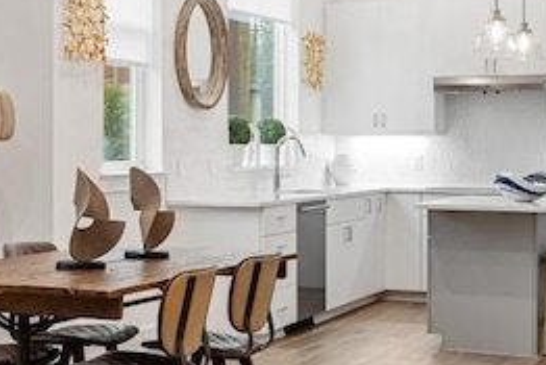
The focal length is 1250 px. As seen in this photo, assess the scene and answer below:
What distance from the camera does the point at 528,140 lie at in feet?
32.8

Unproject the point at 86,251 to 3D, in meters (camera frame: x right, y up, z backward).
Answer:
(-0.71, -0.26, -4.71)

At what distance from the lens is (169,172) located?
766cm

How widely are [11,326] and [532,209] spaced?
3.69 m

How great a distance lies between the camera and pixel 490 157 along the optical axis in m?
10.1

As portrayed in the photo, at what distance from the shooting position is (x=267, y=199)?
8.04 metres

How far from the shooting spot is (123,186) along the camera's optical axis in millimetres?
7036

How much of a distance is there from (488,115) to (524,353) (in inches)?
120

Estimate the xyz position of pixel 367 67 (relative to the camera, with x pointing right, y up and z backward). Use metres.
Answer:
(0.76, 0.93, -10.17)

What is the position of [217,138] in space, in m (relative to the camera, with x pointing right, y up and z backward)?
(-0.37, 0.29, -8.30)

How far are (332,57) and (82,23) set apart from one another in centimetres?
399

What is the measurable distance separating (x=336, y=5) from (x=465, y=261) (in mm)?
3391

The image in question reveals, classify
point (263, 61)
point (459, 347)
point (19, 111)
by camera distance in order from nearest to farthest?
point (19, 111) → point (459, 347) → point (263, 61)

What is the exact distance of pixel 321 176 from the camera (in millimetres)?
10341

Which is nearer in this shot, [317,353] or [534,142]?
[317,353]

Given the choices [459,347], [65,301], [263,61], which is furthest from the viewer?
[263,61]

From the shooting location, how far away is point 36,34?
6370 millimetres

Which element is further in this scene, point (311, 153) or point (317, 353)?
point (311, 153)

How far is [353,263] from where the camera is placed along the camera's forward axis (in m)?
9.22

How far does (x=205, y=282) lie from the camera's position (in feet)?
14.5

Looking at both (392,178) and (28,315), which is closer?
(28,315)

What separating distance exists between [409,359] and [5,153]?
8.65 ft

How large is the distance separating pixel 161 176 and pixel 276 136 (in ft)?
4.89
